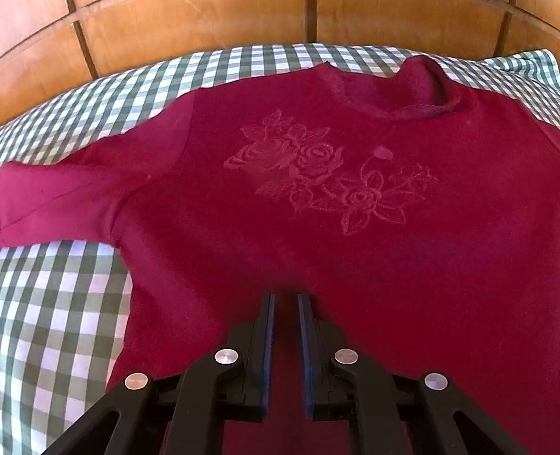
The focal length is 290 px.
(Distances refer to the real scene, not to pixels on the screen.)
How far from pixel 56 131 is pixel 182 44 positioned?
0.811 feet

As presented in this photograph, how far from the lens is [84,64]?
1.249 feet

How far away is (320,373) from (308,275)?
0.229 ft

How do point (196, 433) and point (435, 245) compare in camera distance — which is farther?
point (435, 245)

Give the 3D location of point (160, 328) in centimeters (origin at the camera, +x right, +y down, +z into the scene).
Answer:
(-6.2, 5.2, 13.4)

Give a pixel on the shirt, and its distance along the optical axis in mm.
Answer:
(381, 268), 144 mm

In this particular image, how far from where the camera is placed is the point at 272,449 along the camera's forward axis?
0.09 metres

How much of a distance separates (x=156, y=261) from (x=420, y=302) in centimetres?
14.3

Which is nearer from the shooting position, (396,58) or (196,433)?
(196,433)

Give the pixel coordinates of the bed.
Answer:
(27,316)

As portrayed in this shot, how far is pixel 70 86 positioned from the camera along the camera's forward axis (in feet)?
1.33

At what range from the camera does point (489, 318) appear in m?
0.12

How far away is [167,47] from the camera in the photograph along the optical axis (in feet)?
1.29

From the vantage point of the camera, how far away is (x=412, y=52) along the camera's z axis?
35.3cm

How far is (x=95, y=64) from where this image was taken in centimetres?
38.8

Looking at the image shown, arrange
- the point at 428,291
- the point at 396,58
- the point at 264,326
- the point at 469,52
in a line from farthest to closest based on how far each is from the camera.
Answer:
the point at 469,52, the point at 396,58, the point at 428,291, the point at 264,326

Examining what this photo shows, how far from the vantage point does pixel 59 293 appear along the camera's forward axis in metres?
0.16

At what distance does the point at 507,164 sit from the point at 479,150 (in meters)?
0.03

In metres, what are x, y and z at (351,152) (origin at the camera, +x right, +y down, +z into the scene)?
(0.050, -0.052, 0.194)
